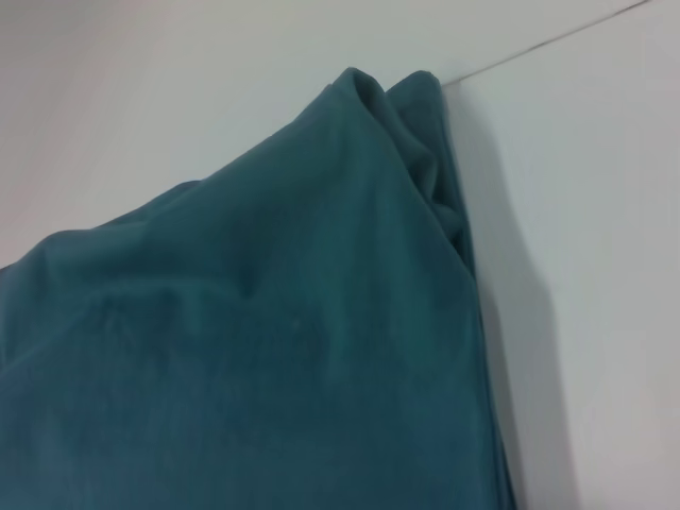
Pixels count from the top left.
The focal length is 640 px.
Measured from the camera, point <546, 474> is 0.216 m away.
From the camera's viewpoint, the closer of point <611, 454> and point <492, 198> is point <611, 454>.
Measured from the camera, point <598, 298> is 0.238 m away.
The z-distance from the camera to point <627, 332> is 0.226 m.
